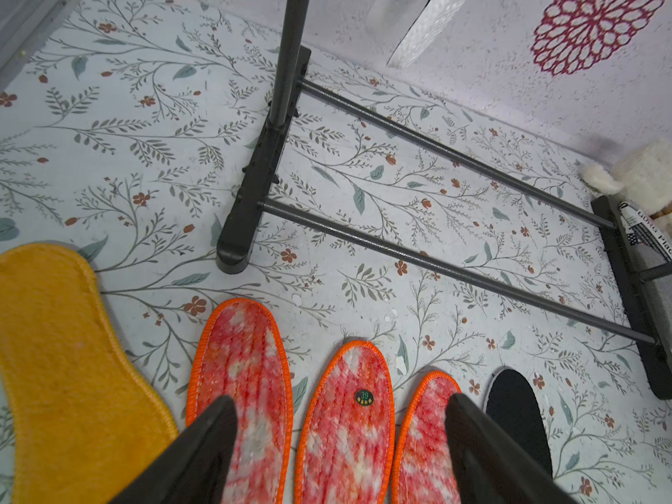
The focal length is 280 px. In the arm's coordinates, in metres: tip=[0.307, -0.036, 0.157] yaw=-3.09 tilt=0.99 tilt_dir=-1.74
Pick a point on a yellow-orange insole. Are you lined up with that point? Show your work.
Yellow-orange insole: pixel (60, 374)
Going straight down, the gripper lands at: (287, 407)
Offset right in the picture ≈ -0.151 m
Offset up in the picture ≈ 0.018 m
Picture right, in the arm's axes = (cos(yaw), sin(yaw)) = (cos(-3.09), sin(-3.09)) = (-0.999, -0.052)
Picture up, in the arm's axes = (-sin(yaw), cos(yaw)) = (0.052, -0.999)
Move = offset right × picture right + offset up × picture up = -0.151 × (-0.999, -0.052) + 0.018 × (0.052, -0.999) = (0.152, -0.010) m
New position = tip + move = (0.307, -0.036) + (0.152, -0.010) = (0.459, -0.046) m
Distance to move = √(0.152² + (-0.010)²) = 0.152 m
Lined up (within 0.02 m)? 0.152 ≥ 0.02, so no
